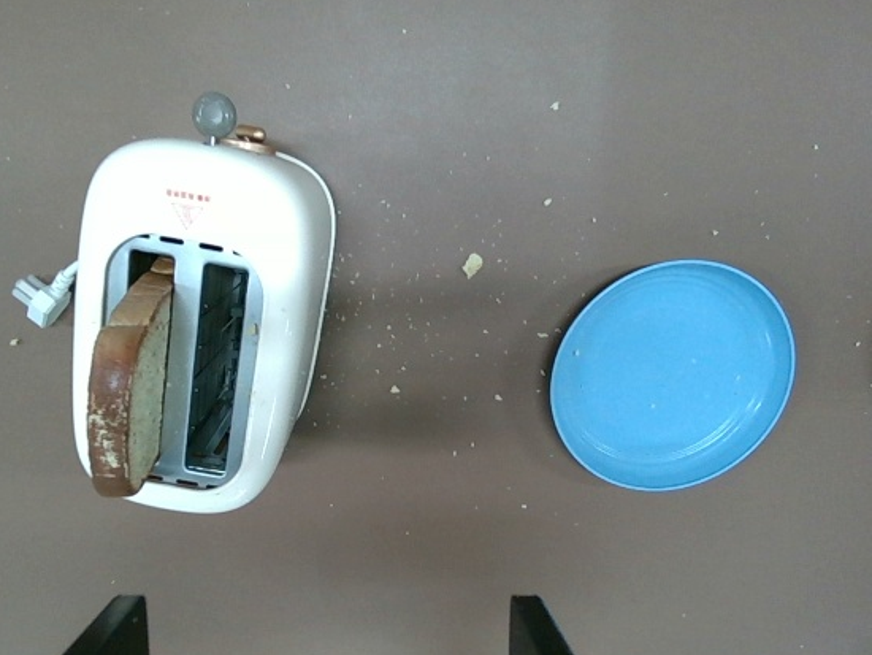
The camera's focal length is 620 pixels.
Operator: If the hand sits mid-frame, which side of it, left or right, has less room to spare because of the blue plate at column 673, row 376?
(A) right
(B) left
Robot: (A)
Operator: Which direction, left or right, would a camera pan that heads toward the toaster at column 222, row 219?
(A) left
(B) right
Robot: (A)
